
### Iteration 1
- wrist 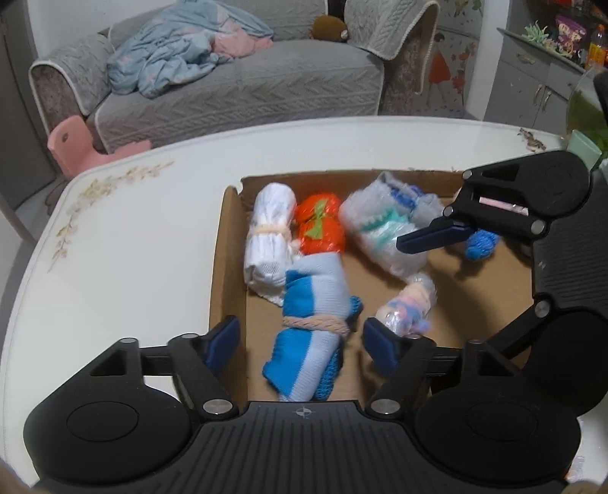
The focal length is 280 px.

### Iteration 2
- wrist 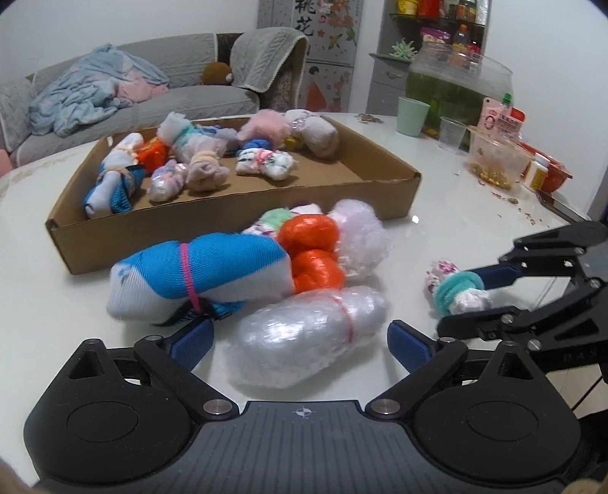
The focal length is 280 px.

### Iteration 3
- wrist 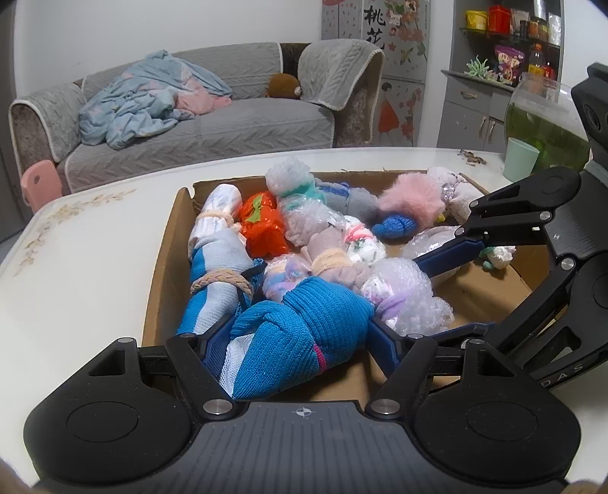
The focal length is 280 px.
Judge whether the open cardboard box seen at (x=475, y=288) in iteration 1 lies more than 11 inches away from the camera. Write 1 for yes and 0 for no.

0

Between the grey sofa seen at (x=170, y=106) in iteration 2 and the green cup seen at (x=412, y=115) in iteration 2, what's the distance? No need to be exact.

37 inches


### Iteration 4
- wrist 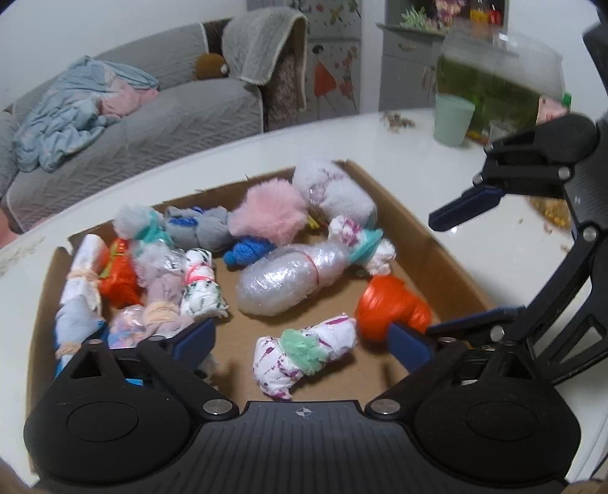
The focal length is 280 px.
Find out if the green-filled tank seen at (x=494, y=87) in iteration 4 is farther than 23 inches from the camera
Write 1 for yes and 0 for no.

0

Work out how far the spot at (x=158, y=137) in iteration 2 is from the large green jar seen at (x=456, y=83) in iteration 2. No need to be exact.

23 inches

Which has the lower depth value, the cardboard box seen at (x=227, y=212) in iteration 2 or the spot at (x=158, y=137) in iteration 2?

the cardboard box seen at (x=227, y=212) in iteration 2

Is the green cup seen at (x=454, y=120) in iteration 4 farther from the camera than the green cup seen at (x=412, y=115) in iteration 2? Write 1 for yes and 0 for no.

0

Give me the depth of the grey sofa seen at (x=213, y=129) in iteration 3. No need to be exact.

37 inches

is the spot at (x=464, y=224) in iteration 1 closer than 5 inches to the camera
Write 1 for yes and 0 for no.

0

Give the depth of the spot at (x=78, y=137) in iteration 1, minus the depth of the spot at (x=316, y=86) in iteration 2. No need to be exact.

-29 inches

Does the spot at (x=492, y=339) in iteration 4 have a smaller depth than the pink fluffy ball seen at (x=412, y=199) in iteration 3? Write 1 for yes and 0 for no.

1

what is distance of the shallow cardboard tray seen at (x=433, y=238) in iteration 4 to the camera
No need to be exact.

7 inches

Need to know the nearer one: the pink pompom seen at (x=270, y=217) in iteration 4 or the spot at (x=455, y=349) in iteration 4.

the spot at (x=455, y=349) in iteration 4

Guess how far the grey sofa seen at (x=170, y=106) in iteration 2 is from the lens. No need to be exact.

38 inches

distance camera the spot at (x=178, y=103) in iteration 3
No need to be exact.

39 inches

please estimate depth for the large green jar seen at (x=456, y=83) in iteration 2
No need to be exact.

19 inches

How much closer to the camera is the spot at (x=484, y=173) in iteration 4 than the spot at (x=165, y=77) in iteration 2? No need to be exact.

41 inches

